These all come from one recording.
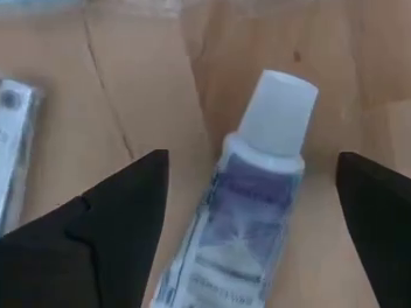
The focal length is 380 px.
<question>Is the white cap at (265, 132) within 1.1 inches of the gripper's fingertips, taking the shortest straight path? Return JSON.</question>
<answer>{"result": true}</answer>
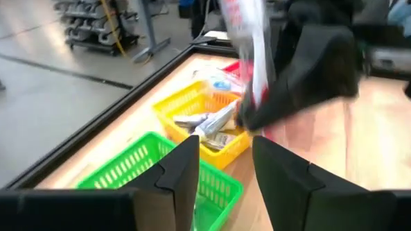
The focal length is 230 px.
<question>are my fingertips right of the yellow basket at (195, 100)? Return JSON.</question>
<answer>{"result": true}</answer>
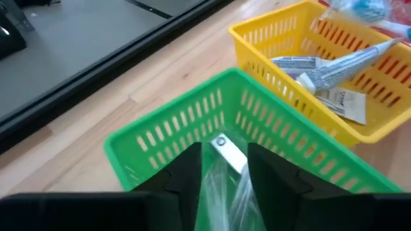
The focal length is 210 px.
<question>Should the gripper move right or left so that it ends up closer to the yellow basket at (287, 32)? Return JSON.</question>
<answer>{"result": "right"}</answer>
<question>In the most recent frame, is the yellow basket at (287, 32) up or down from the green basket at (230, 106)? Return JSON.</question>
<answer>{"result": "up"}</answer>
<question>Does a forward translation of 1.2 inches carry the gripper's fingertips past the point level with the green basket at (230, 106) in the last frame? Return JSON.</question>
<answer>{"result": false}</answer>
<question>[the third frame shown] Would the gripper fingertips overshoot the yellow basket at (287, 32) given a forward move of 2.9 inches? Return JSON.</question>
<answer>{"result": false}</answer>
